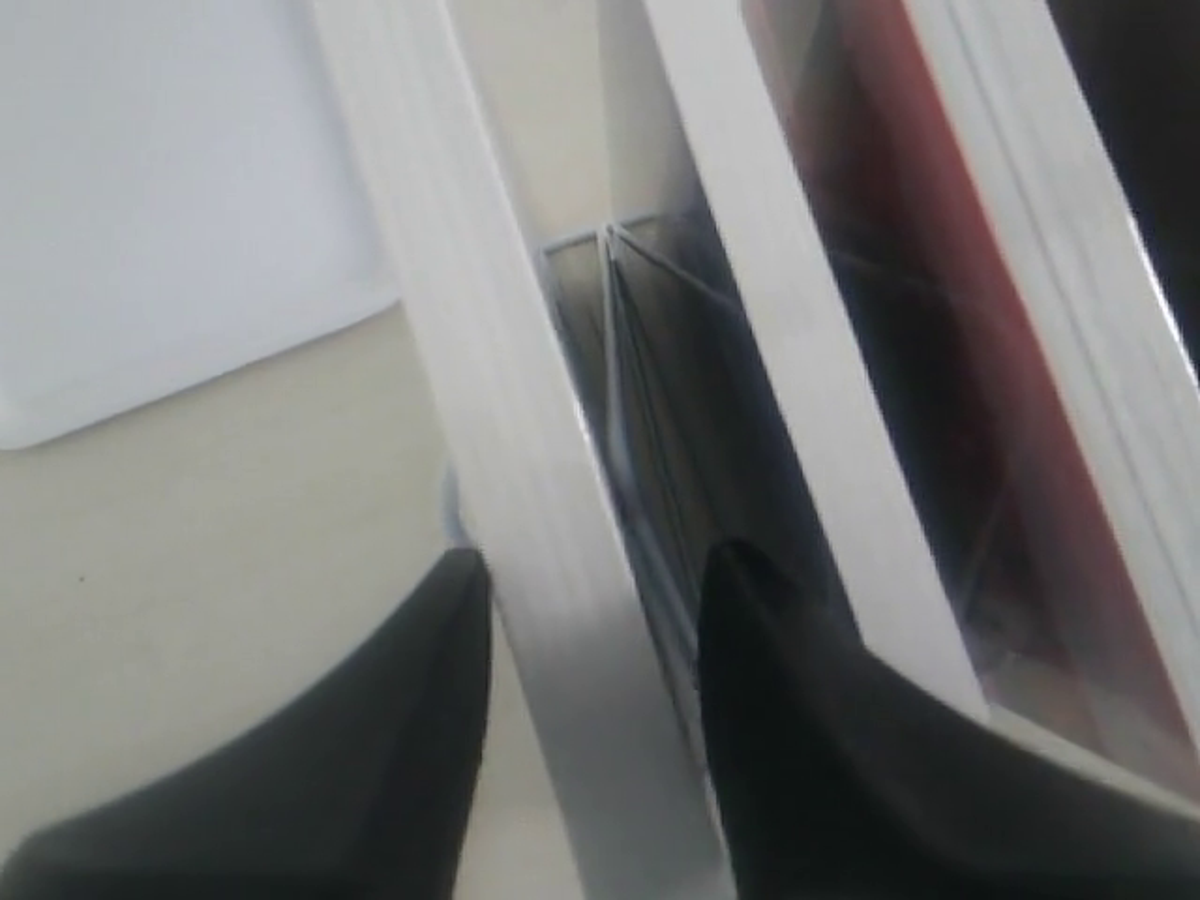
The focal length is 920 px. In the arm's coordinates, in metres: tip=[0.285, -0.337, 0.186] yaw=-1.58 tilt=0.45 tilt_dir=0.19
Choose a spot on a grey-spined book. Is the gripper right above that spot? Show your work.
Grey-spined book: pixel (525, 469)
Going straight down, the gripper lands at: (609, 654)
Gap right in the picture ~ -0.010 m
Gap up in the picture ~ 0.024 m
Picture right, in the arm's axes = (cos(yaw), sin(yaw)) = (cos(-1.58), sin(-1.58)) = (-0.009, -1.000)
Picture up, in the arm's axes = (-sin(yaw), cos(yaw)) = (1.000, -0.009)
Move = gap right * picture right + gap up * picture up = -0.010 * (-0.009, -1.000) + 0.024 * (1.000, -0.009) = (0.024, 0.010) m
Target = tip + move = (0.285, -0.337) + (0.024, 0.010) = (0.309, -0.327) m
Distance to move = sqrt(0.024**2 + 0.010**2) = 0.026 m
Lined up (within 0.02 m)? 0.026 >= 0.02, so no
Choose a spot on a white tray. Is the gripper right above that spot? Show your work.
White tray: pixel (169, 186)
Going straight down, the gripper lands at: (609, 654)
Gap right in the picture ~ -0.186 m
Gap up in the picture ~ 0.136 m
Picture right, in the arm's axes = (cos(yaw), sin(yaw)) = (cos(-1.58), sin(-1.58)) = (-0.009, -1.000)
Picture up, in the arm's axes = (-sin(yaw), cos(yaw)) = (1.000, -0.009)
Move = gap right * picture right + gap up * picture up = -0.186 * (-0.009, -1.000) + 0.136 * (1.000, -0.009) = (0.138, 0.185) m
Target = tip + move = (0.285, -0.337) + (0.138, 0.185) = (0.423, -0.152) m
Distance to move = sqrt(0.138**2 + 0.185**2) = 0.231 m
Lined up (within 0.02 m)? 0.231 >= 0.02, so no
